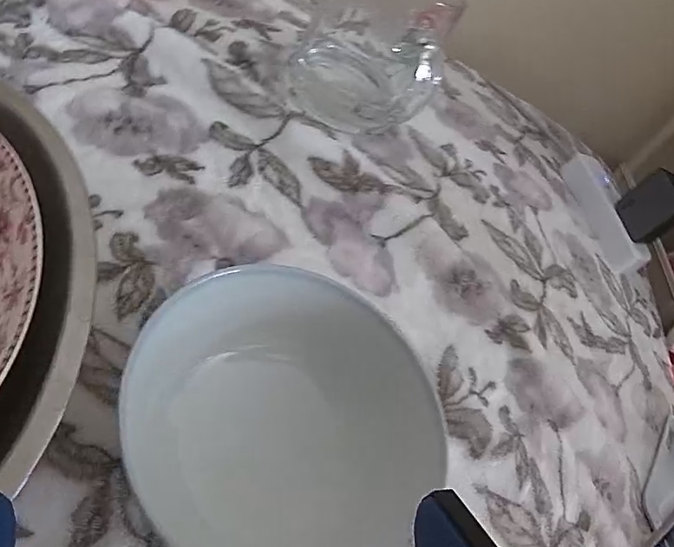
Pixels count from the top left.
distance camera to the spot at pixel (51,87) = 257 mm
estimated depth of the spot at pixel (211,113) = 297 mm
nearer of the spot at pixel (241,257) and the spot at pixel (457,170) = the spot at pixel (241,257)
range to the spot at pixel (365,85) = 320 mm
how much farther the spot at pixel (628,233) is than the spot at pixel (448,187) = 72 mm
